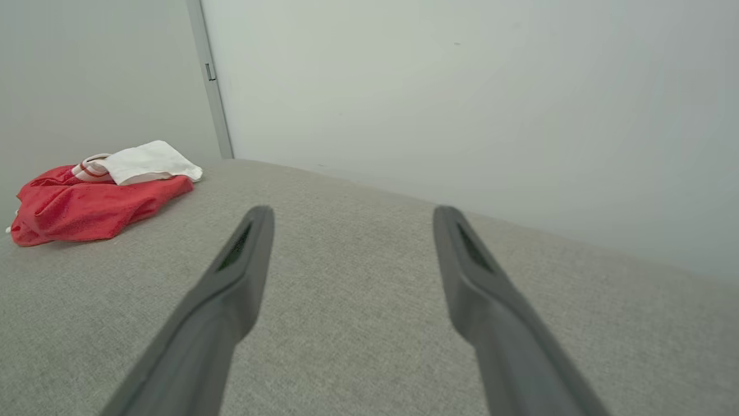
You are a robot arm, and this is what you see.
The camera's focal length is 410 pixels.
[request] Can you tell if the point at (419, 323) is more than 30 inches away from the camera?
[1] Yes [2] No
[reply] [2]
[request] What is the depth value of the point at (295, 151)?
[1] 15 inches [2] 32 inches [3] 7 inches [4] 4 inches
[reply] [2]
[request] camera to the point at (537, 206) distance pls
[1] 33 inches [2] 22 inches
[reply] [2]
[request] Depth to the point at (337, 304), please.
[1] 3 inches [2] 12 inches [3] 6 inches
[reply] [2]
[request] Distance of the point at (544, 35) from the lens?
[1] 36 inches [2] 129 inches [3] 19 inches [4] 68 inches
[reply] [3]
